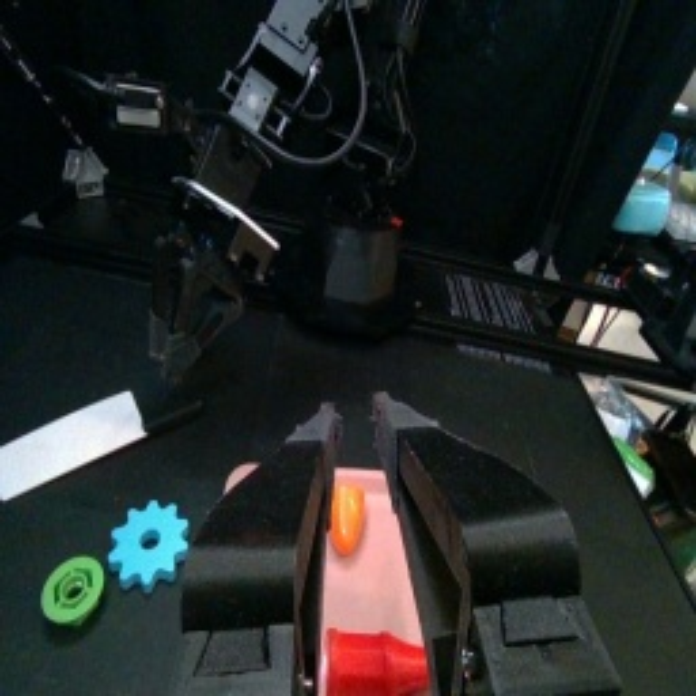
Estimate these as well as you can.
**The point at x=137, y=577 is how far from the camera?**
About 11.1 inches from the camera.

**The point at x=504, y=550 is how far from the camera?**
About 2.8 inches from the camera.

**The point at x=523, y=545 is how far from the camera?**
About 2.8 inches from the camera.

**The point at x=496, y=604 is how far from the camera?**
About 2.8 inches from the camera.

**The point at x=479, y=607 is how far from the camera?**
About 2.8 inches from the camera.

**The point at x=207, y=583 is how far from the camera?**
About 2.7 inches from the camera.

